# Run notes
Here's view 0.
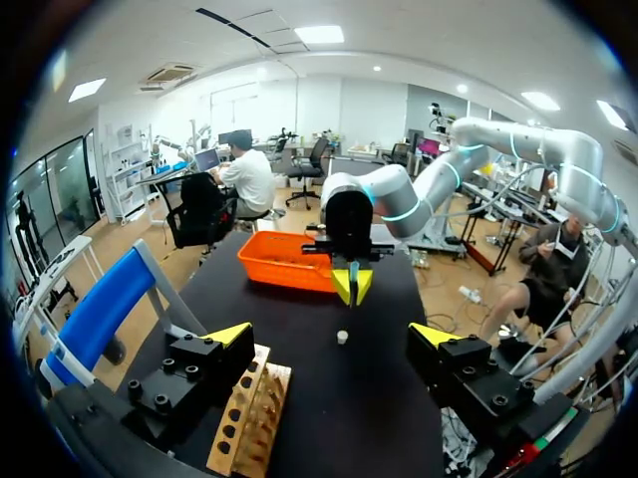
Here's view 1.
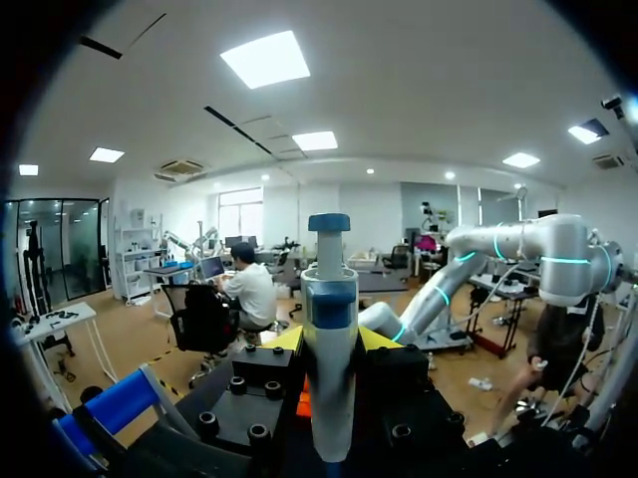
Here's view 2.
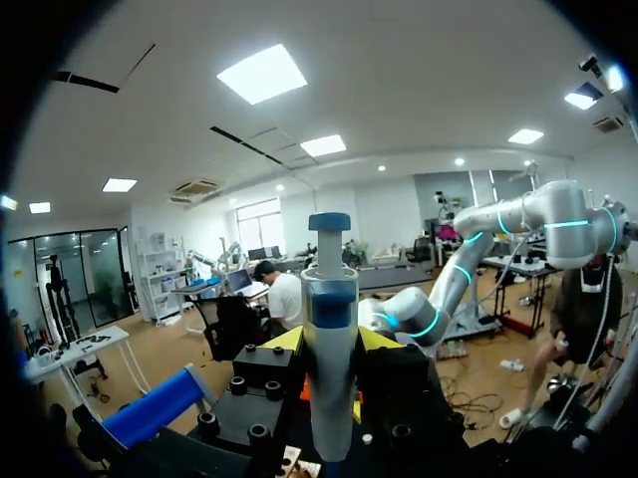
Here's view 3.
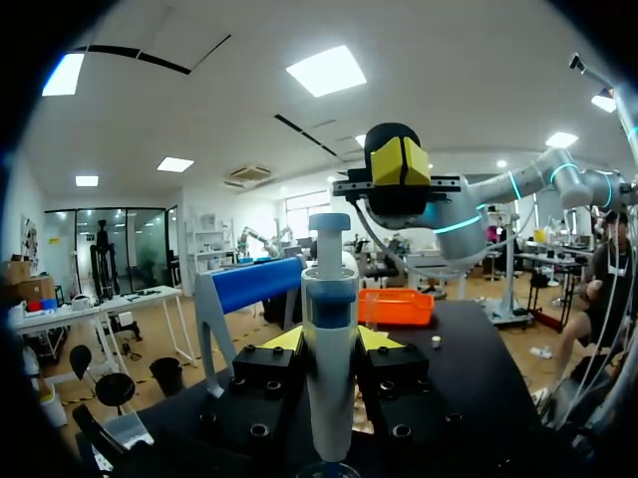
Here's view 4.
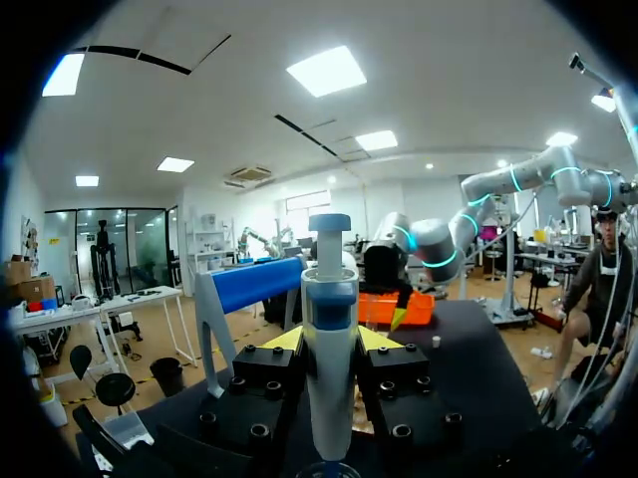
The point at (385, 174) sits 15.5 ft from the camera.
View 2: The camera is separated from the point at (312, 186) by 17.0 ft.
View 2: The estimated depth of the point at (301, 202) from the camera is 18.1 ft.
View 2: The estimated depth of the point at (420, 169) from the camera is 14.3 ft.
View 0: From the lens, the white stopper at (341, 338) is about 1.4 ft away.
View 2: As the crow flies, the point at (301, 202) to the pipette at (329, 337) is 18.5 ft.
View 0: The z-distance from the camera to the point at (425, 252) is 6.9 ft.
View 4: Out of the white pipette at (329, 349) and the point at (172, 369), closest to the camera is the white pipette at (329, 349).
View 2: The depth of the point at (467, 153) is 10.5 ft.
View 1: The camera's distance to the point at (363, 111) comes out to 6.8 ft.
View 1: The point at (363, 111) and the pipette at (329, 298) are 8.5 ft apart.
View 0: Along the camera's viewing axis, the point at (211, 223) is 4.2 ft out.
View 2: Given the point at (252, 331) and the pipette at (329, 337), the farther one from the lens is the point at (252, 331).
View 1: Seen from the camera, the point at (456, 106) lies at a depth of 5.3 ft.
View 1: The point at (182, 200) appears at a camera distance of 15.0 ft.
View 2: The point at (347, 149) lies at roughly 10.7 ft from the camera.
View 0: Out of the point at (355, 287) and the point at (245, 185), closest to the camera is the point at (355, 287).
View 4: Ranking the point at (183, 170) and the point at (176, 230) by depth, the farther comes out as the point at (176, 230).
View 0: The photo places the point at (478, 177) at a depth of 12.5 ft.
